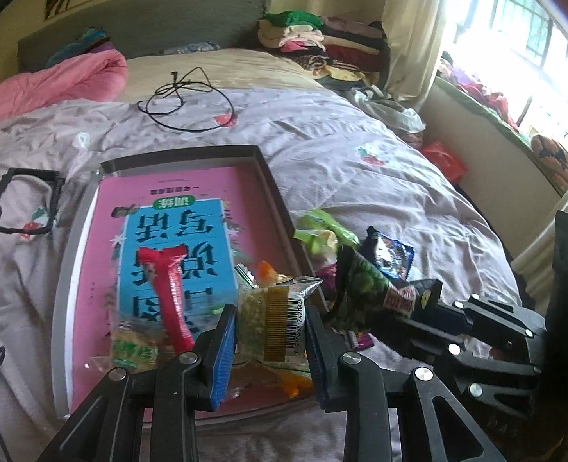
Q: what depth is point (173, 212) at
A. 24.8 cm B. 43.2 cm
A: A.
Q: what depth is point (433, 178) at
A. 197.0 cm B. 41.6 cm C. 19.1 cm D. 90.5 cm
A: B.
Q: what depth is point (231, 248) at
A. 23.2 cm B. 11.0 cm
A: A.
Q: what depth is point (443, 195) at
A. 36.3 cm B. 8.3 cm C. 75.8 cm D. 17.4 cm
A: A.
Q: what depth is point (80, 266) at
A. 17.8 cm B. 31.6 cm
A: A.
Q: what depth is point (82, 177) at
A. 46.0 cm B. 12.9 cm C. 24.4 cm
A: C.
